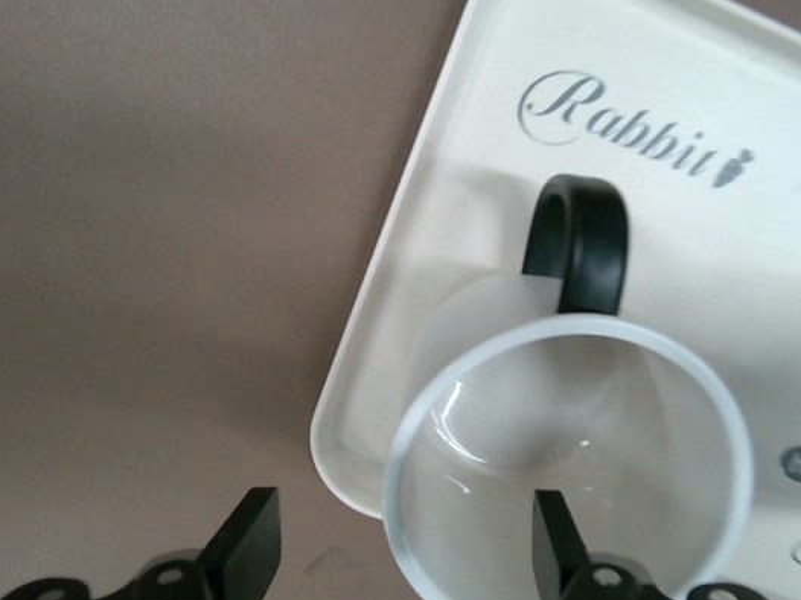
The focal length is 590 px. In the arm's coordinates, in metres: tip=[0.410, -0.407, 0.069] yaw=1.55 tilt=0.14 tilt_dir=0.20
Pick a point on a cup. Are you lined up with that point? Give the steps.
Cup: at (544, 392)
Going straight down, the gripper lands at: (404, 534)
Offset right in the image ≈ 0.053 m
Offset up in the image ≈ 0.013 m
Image right, in the arm's axes = (cos(yaw), sin(yaw)) = (cos(1.55), sin(1.55)) = (0.021, 1.000)
Image up, in the arm's axes = (-sin(yaw), cos(yaw)) = (-1.000, 0.021)
Move = offset right * image right + offset up * image up = 0.053 * (0.021, 1.000) + 0.013 * (-1.000, 0.021) = (-0.012, 0.053) m
New position = tip + move = (0.410, -0.407) + (-0.012, 0.053) = (0.398, -0.354) m
Length of the move = sqrt((-0.012)^2 + 0.053^2) = 0.054 m
Lined up (within 0.02 m)? 0.054 >= 0.02, so no
